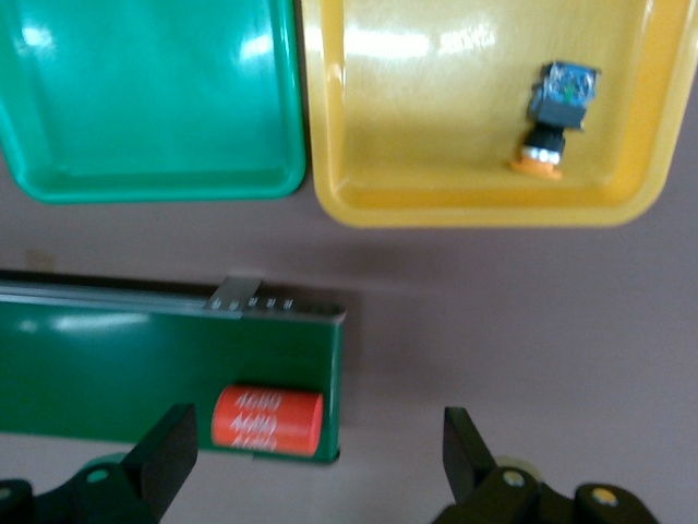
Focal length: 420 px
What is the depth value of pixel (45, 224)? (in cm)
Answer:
About 39.6 centimetres.
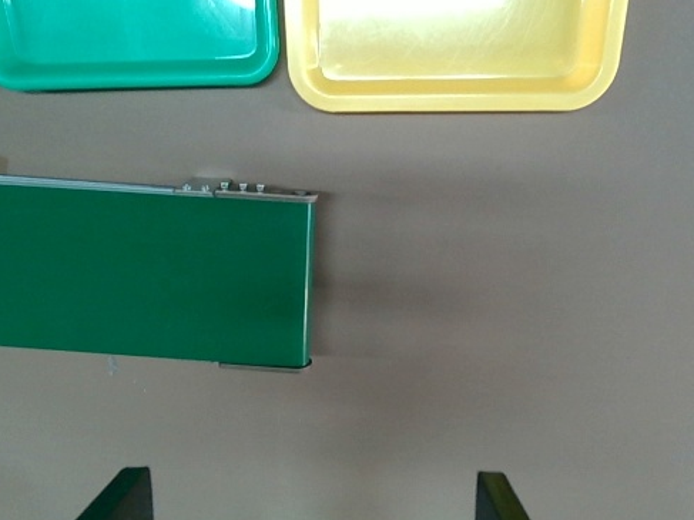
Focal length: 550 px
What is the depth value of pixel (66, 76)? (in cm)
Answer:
About 46.9 centimetres.
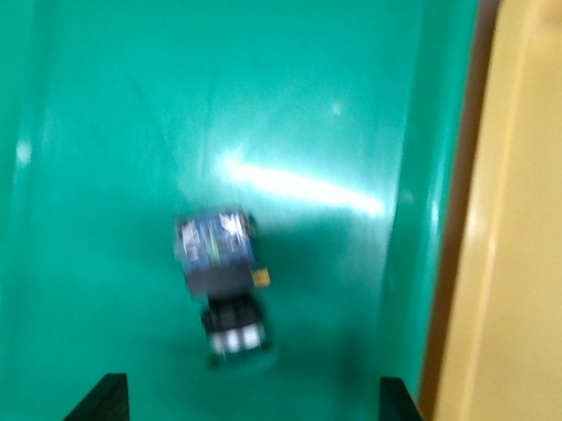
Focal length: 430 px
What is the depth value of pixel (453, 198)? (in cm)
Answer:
About 21.7 centimetres.
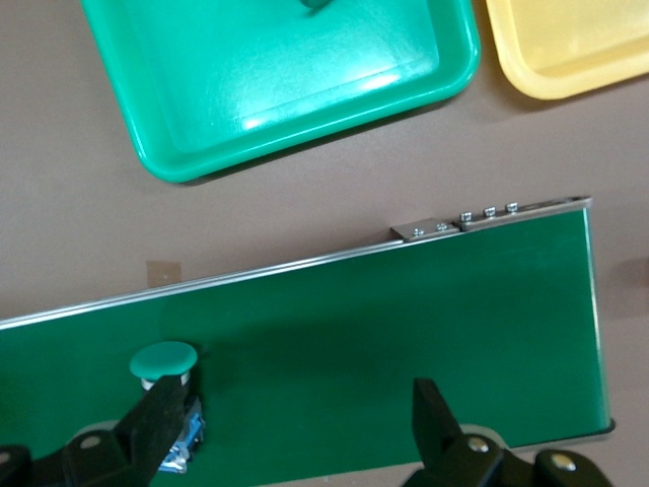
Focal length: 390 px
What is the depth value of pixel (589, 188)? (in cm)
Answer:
About 29.6 centimetres.
